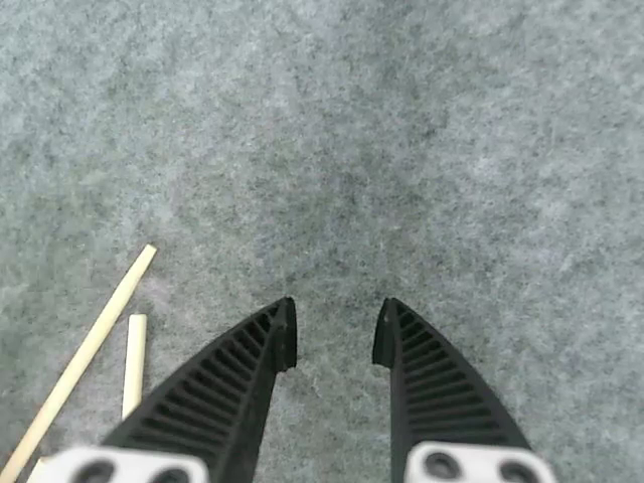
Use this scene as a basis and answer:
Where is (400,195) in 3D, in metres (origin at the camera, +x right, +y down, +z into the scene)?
(0.027, -0.013, 0.149)

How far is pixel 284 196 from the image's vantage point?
15.6cm

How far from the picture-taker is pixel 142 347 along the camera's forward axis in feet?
0.515

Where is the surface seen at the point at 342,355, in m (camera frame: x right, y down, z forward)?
(0.008, 0.039, 0.147)

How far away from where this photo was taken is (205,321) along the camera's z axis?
0.157m

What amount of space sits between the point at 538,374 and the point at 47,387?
16.6 cm

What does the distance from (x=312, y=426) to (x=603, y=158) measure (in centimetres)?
12.2

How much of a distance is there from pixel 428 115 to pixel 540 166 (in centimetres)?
3.8

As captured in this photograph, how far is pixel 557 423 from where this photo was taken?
133 mm

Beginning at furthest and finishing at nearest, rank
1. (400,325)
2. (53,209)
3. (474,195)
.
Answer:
(53,209), (474,195), (400,325)

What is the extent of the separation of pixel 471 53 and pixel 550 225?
6.0 centimetres

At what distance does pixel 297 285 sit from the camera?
15.2 cm

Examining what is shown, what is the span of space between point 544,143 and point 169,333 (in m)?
0.138

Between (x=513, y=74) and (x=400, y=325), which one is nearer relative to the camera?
(x=400, y=325)

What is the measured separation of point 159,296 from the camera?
0.161 metres

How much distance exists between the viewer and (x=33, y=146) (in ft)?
0.580

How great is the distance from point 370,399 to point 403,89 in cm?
10.1

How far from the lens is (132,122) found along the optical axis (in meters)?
0.170

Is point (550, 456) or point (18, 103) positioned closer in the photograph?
point (550, 456)

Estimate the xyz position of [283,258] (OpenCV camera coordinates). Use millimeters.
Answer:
(-11, 8, 154)

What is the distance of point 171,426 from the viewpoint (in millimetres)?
82

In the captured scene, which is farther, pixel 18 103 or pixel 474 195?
pixel 18 103

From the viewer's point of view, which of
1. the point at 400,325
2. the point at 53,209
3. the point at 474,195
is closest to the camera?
the point at 400,325
